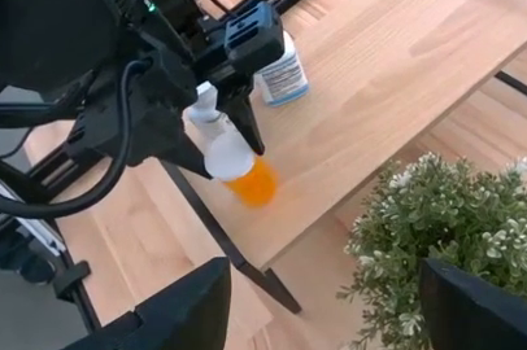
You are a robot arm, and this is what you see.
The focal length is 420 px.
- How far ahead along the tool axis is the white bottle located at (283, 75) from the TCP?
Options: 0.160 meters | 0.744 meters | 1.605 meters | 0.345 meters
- 0.345 meters
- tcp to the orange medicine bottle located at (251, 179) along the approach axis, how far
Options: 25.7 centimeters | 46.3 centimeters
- 25.7 centimeters
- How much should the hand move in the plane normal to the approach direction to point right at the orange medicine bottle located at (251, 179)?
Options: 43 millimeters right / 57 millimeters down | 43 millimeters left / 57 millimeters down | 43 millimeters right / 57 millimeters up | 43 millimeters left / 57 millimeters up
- 43 millimeters left / 57 millimeters down
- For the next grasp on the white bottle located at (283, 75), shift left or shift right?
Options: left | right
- left
